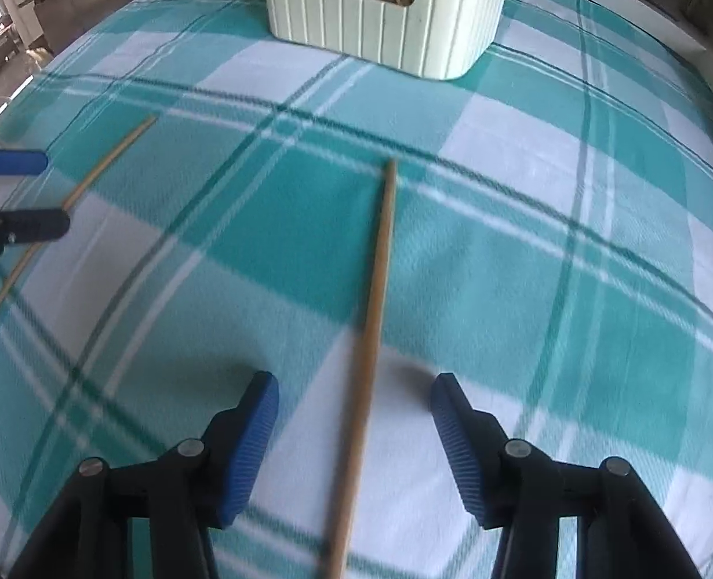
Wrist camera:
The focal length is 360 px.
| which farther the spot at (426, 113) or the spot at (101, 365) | the spot at (426, 113) |
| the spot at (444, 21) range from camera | 15.5 centimetres |
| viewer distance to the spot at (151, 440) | 11.1 centimetres |
